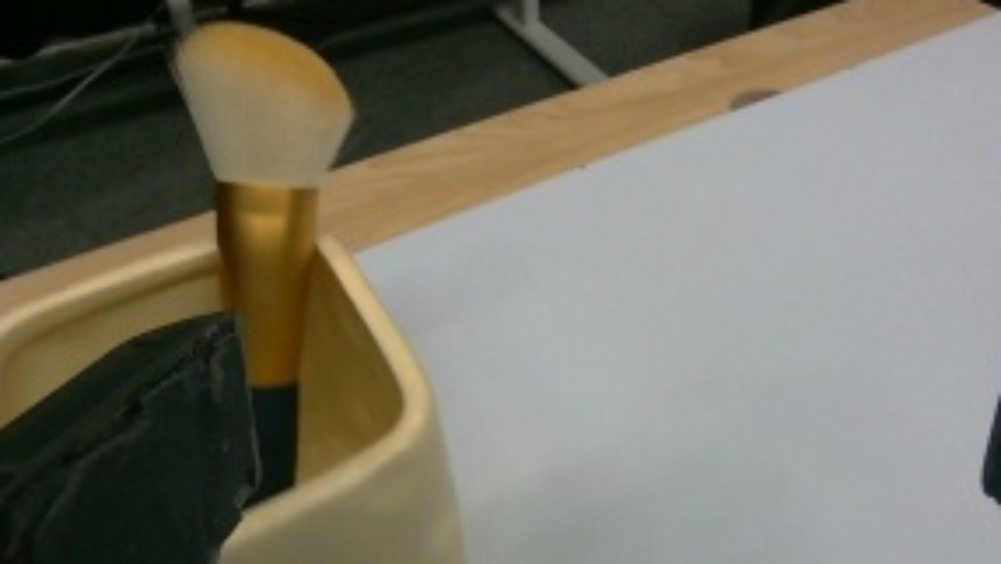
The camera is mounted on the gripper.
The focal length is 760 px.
<question>If the camera had to face away from the gold ferrule, which way would it rotate, left or right?</question>
<answer>right</answer>
<question>If the hand sits mid-frame, which side of it, left or right, has less room to spare because of the gold ferrule?</question>
<answer>left</answer>
